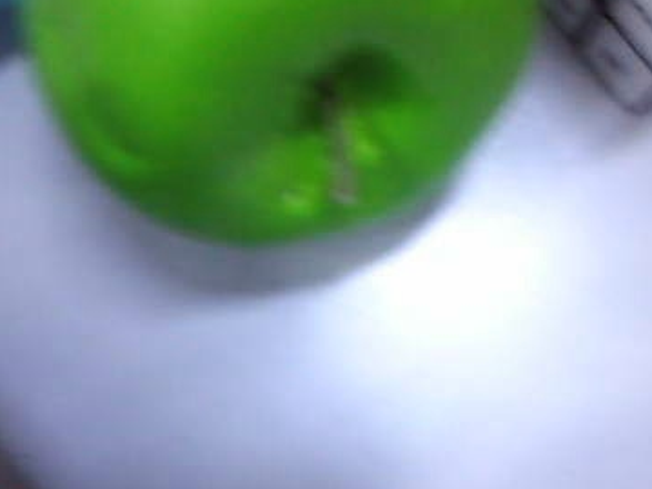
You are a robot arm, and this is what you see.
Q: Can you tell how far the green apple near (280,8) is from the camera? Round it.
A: 10 cm
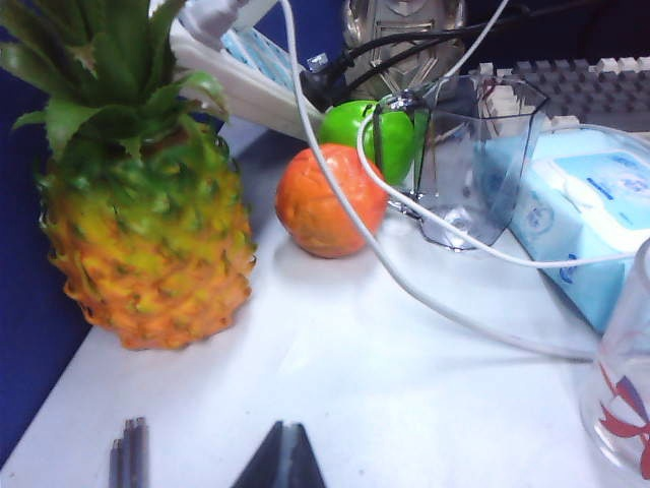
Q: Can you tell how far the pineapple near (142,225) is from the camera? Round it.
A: 21 cm
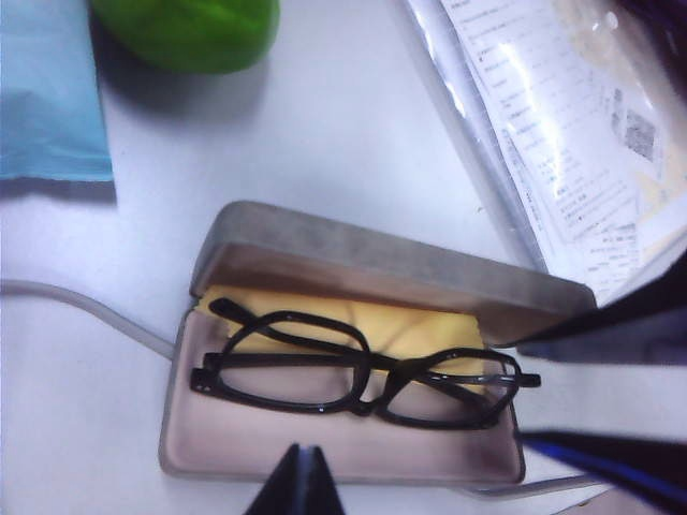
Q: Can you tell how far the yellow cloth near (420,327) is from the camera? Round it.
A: 20 cm
